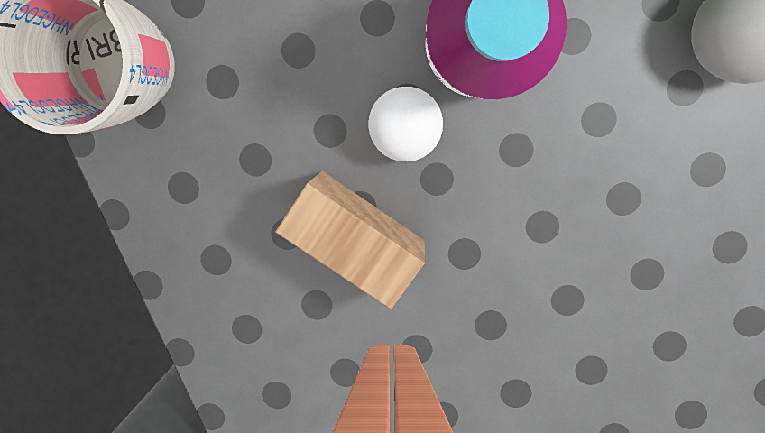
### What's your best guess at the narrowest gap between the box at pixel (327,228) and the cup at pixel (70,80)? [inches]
About 3.9 inches

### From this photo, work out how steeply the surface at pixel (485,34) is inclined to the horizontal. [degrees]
About 0°

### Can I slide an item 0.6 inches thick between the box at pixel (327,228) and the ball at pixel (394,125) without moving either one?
Yes

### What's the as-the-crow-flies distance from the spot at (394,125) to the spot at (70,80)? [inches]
About 7.7 inches

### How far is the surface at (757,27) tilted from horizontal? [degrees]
About 23°

